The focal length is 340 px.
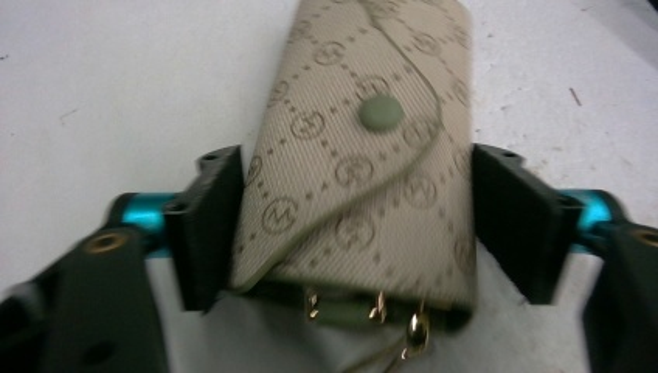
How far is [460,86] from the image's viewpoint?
0.312 ft

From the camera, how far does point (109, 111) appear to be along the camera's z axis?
121 millimetres

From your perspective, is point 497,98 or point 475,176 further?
point 497,98

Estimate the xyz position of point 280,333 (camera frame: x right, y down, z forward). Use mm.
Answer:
(-13, 39, 88)

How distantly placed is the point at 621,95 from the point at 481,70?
0.049 metres

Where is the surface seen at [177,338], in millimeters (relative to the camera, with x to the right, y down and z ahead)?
(-40, 40, 88)

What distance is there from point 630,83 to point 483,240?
9.3 centimetres

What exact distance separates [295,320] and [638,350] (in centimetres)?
6.9

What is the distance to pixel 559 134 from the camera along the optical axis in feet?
0.371

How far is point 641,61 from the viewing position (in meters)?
0.126

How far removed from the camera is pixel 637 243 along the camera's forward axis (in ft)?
0.200

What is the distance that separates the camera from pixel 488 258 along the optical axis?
0.296 feet

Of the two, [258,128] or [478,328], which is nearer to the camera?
[478,328]

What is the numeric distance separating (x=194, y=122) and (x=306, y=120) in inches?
2.19

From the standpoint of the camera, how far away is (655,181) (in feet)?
0.344

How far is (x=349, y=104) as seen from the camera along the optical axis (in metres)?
0.083

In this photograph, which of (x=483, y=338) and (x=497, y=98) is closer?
(x=483, y=338)

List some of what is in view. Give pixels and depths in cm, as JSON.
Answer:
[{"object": "beige pouch", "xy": [365, 156], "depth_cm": 7.6}]
